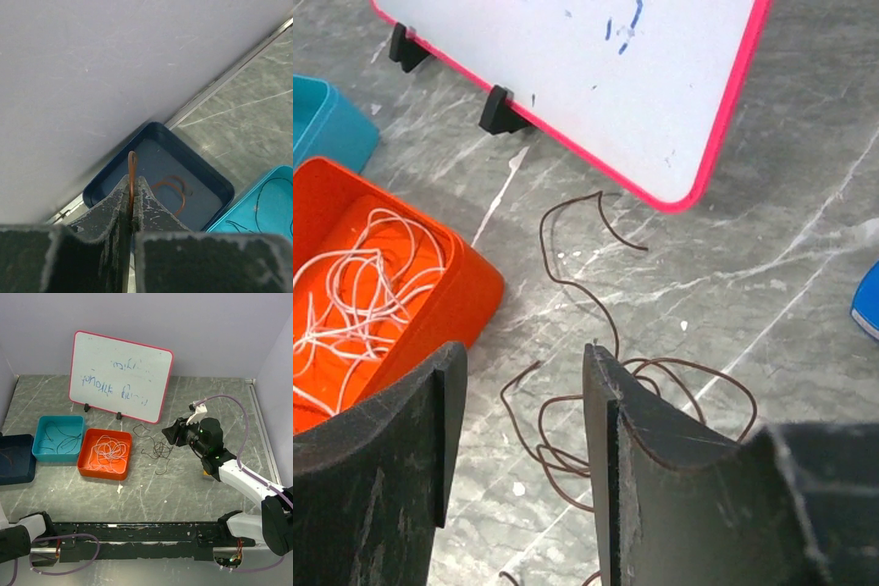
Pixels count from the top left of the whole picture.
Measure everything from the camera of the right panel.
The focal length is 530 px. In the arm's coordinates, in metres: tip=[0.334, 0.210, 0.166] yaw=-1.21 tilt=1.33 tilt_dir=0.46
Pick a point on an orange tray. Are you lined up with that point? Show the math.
Orange tray: pixel (457, 299)
Spot straight below the gripper: (646, 444)
Gap right in the image ≈ -0.098 m
Gap up in the image ≈ 0.084 m
Image right, in the arm's axes = (cos(yaw), sin(yaw)) = (cos(-1.21), sin(-1.21)) = (0.353, -0.936)
Image up, in the arm's axes = (-sin(yaw), cos(yaw)) = (0.936, 0.353)
Move = gap right × image right + gap up × image up = -0.098 × (0.353, -0.936) + 0.084 × (0.936, 0.353) = (0.044, 0.121) m
Target = tip + move = (0.334, 0.210) + (0.044, 0.121) = (0.378, 0.331) m
Length of the move = √(0.044² + 0.121²) = 0.129 m
Lined up (within 0.02 m)? 0.129 ≥ 0.02, so no
